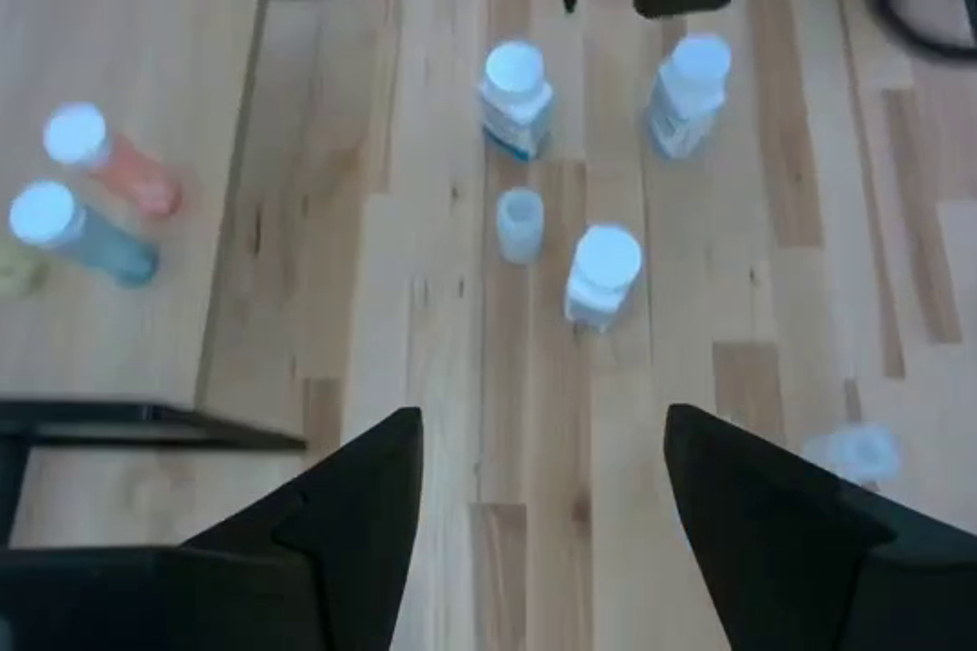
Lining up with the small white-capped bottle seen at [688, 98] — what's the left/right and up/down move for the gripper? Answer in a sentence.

To aim the arm at the small white-capped bottle seen at [688, 98], jog it 0.124 metres to the right and 0.069 metres up.

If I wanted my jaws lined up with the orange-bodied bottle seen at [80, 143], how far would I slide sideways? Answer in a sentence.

The lateral move that lines the hand up with the orange-bodied bottle seen at [80, 143] is 0.184 metres to the left.

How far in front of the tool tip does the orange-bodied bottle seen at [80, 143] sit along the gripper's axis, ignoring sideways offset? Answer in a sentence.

The axial distance from the jaws to the orange-bodied bottle seen at [80, 143] is 0.160 metres.

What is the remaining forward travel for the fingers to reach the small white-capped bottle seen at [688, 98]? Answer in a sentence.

The forward distance from the fingertips along the approach axis to the small white-capped bottle seen at [688, 98] is 0.334 metres.

